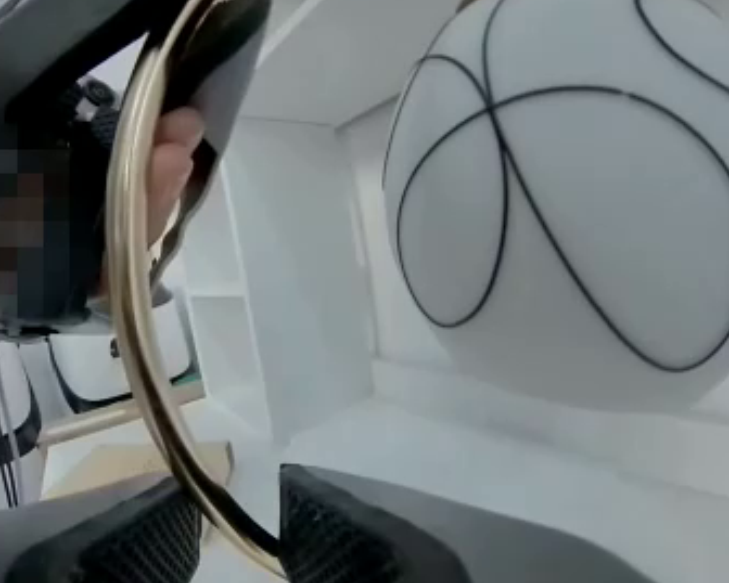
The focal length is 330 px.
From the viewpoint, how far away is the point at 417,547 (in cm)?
4.9

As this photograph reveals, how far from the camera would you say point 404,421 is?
0.521m

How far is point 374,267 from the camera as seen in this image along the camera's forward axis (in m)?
0.594

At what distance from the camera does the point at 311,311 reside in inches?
20.29

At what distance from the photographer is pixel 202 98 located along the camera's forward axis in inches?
3.17

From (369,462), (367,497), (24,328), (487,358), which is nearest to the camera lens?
(367,497)

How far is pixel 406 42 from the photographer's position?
33.9cm

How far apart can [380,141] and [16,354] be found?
127.1cm

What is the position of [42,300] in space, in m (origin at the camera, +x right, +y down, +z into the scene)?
(-0.112, 0.002, 0.079)

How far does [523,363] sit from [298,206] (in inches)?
15.35

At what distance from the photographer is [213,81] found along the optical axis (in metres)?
0.078

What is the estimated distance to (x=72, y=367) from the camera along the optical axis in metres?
0.828

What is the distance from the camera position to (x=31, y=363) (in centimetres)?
80.8

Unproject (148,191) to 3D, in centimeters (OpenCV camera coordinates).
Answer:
(-6.1, -3.1, 8.0)

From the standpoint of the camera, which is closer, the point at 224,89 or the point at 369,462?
the point at 224,89

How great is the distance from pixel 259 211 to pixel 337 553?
44.9 cm

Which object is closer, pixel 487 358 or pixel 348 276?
pixel 487 358

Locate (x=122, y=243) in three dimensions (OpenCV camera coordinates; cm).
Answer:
(-6.5, -1.4, 7.3)

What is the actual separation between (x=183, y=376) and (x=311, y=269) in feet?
3.156

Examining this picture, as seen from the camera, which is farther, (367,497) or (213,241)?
(213,241)

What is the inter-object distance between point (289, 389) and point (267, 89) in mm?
426

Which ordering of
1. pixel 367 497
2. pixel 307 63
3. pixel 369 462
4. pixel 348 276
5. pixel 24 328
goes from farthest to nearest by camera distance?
pixel 348 276 > pixel 369 462 > pixel 307 63 > pixel 24 328 > pixel 367 497

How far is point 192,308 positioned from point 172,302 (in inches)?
26.86
